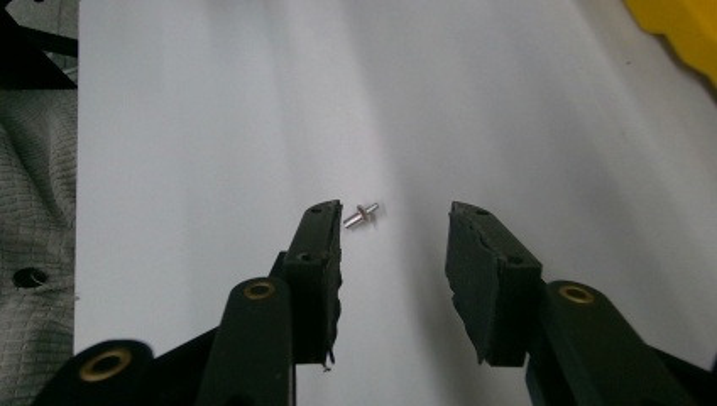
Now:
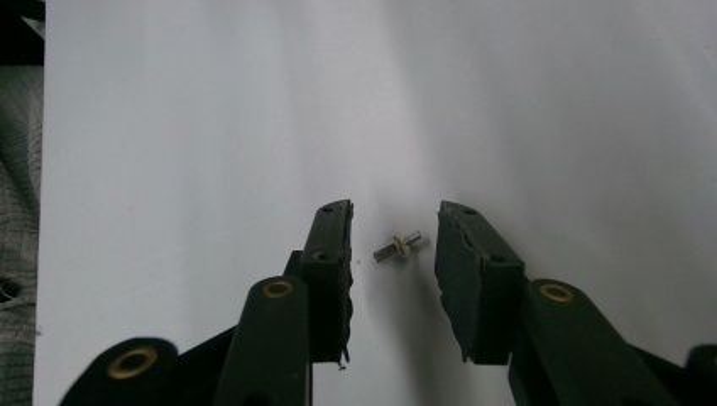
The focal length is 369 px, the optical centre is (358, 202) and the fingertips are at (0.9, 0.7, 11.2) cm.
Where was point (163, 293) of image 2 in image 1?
[178, 263]
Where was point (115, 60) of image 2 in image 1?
[137, 81]
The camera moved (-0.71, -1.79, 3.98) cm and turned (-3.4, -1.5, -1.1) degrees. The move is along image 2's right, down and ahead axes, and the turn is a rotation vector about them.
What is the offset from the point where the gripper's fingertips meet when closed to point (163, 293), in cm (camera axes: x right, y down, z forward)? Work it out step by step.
Match in image 1: (178, 263)
Lens distortion: small
With the camera's turn undone = (178, 263) rotated by (3.4, 1.5, 1.1) degrees = (190, 237)
Parallax in y = 237 - 293 = -56 px
Pixels from centre = 237 - 202 = 35 px
Depth = (focal length · move down - pixels from centre · move ahead) / parallax = (369 · (-1.79) - 35 · 3.98) / (-56) = (-660.51 - 139.3) / (-56) = -799.81 / (-56) = 14.3 cm
Right of the camera = (x - centre x) · depth / focal length = (163 - 358) · 14.3 / 369 = -7.6 cm
Down from the camera = (y - centre y) · depth / focal length = (293 - 202) · 14.3 / 369 = 3.5 cm
From the fingertips = (right, down, depth) - fingertips = (-7.6, 3.5, 14.3) - (0.9, 0.7, 11.2) = (-8.5, 2.8, 3.1) cm
Between the fingers? no
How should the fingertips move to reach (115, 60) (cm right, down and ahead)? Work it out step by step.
Match in image 1: (137, 81)
Lens distortion: small
With the camera's turn undone = (137, 81) rotated by (3.4, 1.5, 1.1) degrees = (148, 54)
Parallax in x = 148 - 115 = 33 px
Pixels from centre = 148 - 358 = -210 px
Depth = (focal length · move right - pixels from centre · move ahead) / parallax = (369 · (-0.71) - (-210) · 3.98) / 33 = (-261.99 - (-835.8)) / 33 = 573.81 / 33 = 17.4 cm
Right of the camera ≈ -11.6 cm
Down from the camera ≈ -6.8 cm
From the fingertips = (right, down, depth) - fingertips = (-11.6, -6.8, 17.4) - (0.9, 0.7, 11.2) = (-12.5, -7.5, 6.2) cm
Between the fingers? no
